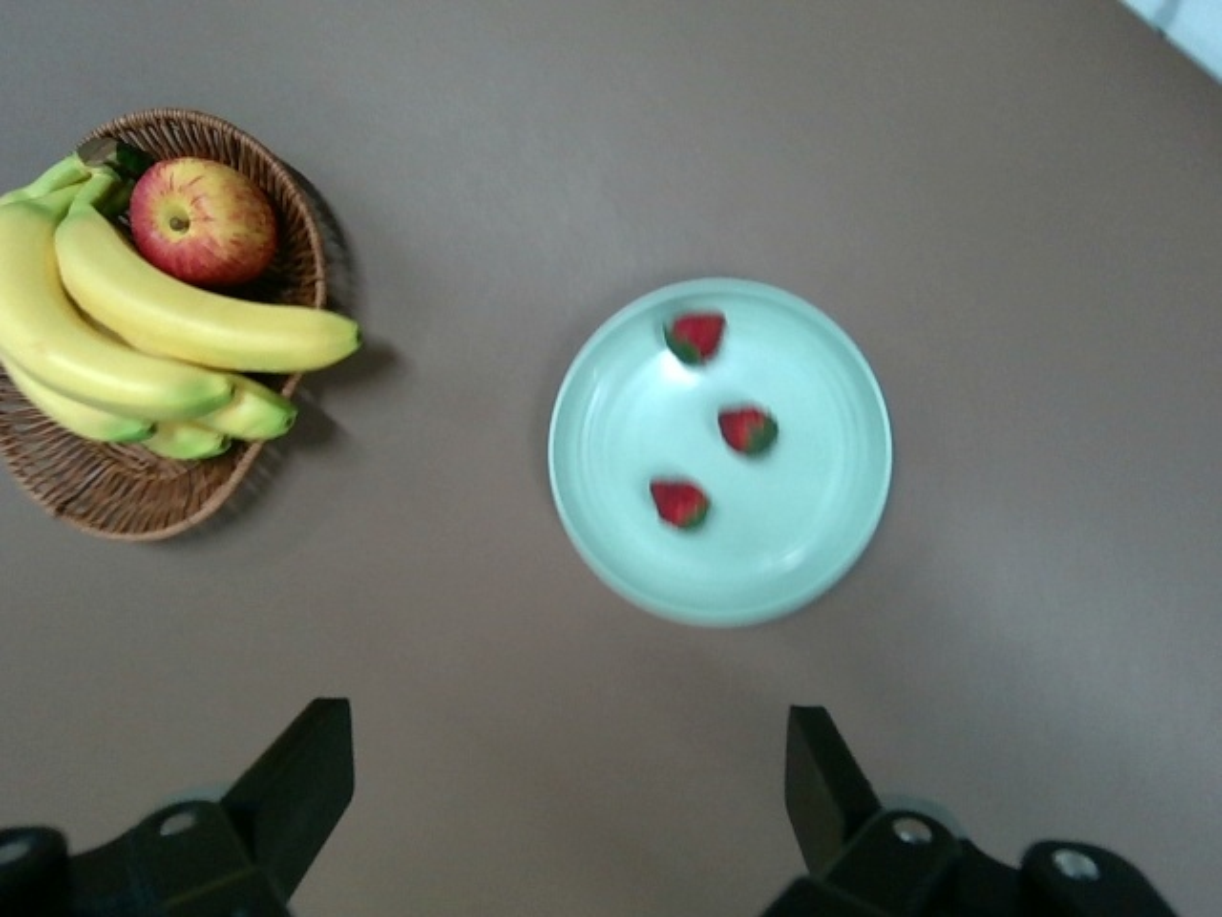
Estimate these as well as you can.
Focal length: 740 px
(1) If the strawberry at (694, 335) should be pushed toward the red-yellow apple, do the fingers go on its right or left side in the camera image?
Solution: right
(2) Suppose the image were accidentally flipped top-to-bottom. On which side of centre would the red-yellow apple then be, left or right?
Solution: left
